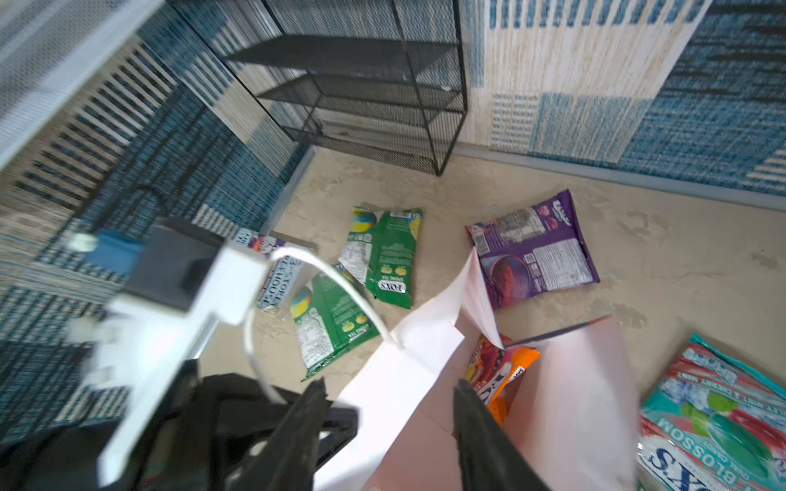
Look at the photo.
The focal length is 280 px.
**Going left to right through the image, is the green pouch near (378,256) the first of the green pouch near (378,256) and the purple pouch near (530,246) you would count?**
yes

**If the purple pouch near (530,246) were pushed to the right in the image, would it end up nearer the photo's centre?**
no

